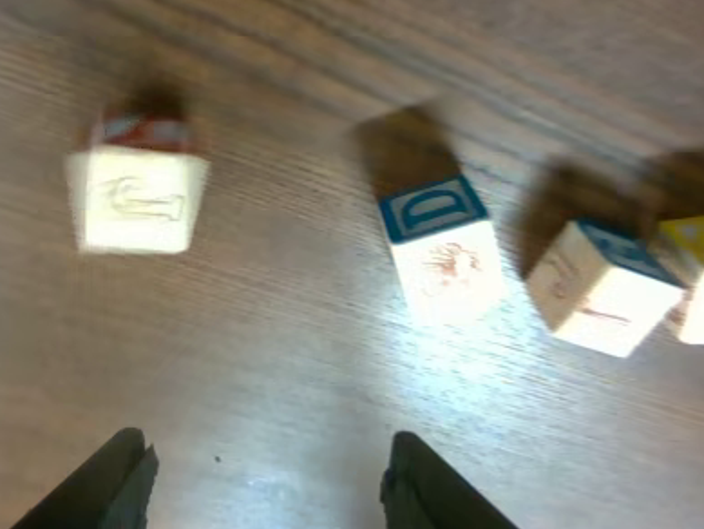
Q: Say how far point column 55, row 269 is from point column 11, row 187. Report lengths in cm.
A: 3.4 centimeters
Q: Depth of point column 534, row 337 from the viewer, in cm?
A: 24.6 centimeters
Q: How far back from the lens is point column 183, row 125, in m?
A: 0.172 meters
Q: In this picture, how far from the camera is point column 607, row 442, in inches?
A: 11.4 inches
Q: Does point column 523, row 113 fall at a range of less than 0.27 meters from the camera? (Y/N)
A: Y
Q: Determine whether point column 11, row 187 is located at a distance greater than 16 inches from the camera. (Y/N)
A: N
